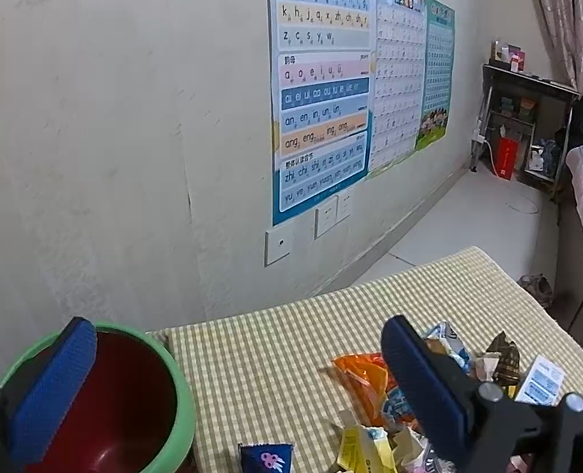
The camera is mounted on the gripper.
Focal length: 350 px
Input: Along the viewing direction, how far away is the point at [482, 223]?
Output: Looks like 158.5 centimeters.
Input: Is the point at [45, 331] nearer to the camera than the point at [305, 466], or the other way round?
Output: The point at [305, 466].
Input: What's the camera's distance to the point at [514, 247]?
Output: Maybe 139.9 centimeters.
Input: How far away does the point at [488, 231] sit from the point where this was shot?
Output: 152.0 centimeters from the camera.
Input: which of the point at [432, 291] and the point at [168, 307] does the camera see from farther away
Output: The point at [168, 307] is further away.
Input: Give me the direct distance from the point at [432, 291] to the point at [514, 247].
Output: Roughly 122.9 centimeters in a straight line.
